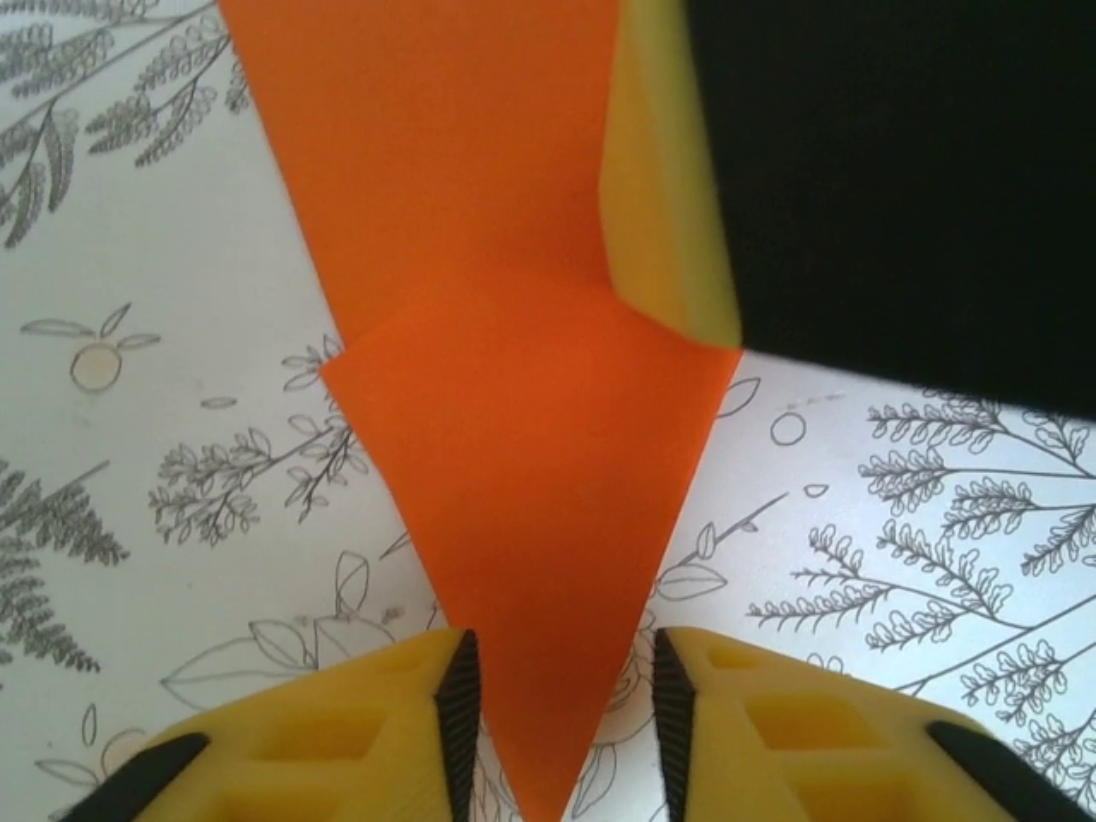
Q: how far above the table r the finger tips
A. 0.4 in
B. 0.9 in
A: B
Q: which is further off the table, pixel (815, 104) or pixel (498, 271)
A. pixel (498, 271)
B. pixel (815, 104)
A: B
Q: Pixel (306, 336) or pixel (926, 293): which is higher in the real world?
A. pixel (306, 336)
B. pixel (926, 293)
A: B
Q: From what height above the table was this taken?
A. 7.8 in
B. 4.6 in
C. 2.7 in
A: B
